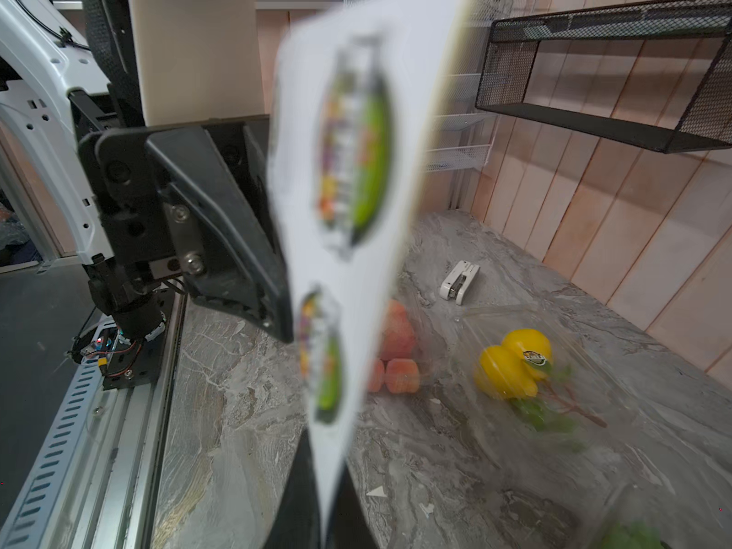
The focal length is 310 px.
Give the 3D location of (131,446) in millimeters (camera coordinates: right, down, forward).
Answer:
(-277, 190, 326)

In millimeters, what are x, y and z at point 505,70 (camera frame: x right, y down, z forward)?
(262, -367, 635)

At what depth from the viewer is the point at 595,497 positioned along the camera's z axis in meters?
0.349

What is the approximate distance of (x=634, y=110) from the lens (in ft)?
1.781

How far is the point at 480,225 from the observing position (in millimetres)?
830

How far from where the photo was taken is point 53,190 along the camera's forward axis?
30.1cm

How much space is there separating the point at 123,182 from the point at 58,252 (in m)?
0.775

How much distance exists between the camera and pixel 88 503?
0.921 ft

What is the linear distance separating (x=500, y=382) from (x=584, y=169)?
1.467 ft

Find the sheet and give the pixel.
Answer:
(350,191)

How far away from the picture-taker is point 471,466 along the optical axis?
35.8cm

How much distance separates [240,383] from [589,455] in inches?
16.52

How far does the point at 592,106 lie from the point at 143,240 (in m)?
0.723

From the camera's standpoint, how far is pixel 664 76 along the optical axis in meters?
0.508

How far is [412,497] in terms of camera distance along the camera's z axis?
0.326 meters

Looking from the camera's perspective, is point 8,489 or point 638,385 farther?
point 638,385

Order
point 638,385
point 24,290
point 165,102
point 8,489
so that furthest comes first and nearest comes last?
1. point 24,290
2. point 638,385
3. point 8,489
4. point 165,102
